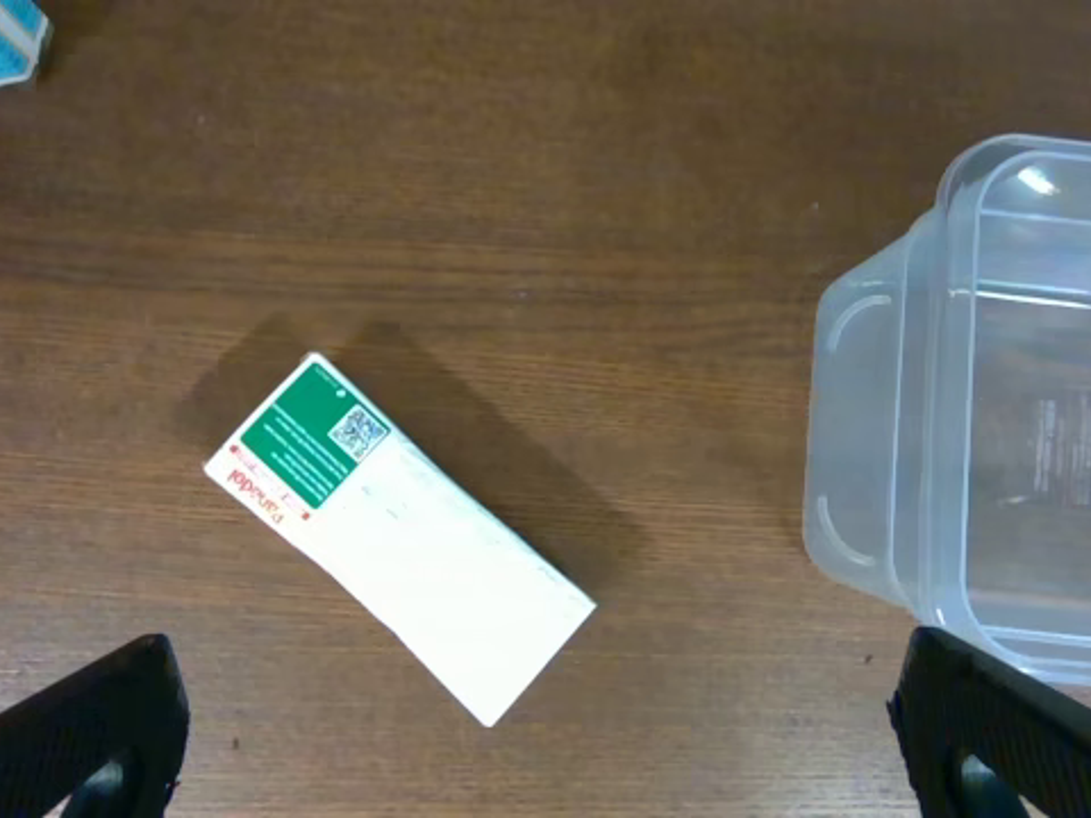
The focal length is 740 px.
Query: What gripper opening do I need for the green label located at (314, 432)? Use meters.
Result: Approximately 0.032 m.
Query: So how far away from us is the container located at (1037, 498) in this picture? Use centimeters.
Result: The depth is 27.7 cm.
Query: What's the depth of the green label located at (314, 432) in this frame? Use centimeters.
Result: Roughly 22.9 cm from the viewpoint.
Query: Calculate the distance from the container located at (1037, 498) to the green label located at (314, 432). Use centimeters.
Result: About 26.4 cm apart.
